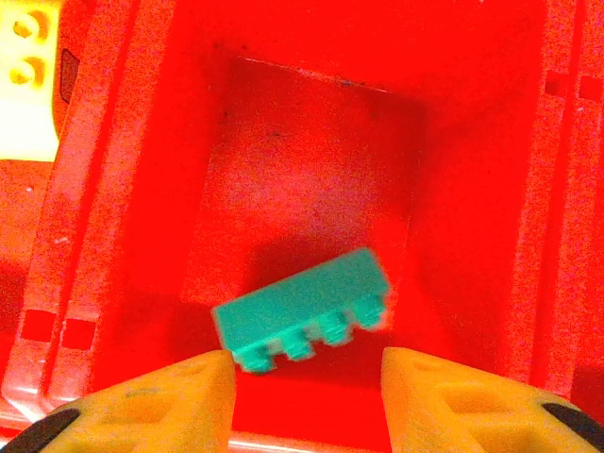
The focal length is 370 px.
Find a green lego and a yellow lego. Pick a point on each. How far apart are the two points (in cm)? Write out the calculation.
Green lego: pixel (302, 316), depth ≈ 13.4 cm
Yellow lego: pixel (28, 85), depth ≈ 12.5 cm
Difference in the image plane ≈ 12.4 cm
Depth difference = 13.4 - 12.5 = 0.9 cm
Total distance = √(difference in the image plane² + depth difference²) = √(12.4² + 0.9²) = 12.4 cm
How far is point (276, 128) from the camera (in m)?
0.17
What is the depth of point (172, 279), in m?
0.14
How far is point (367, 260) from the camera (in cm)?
14.4
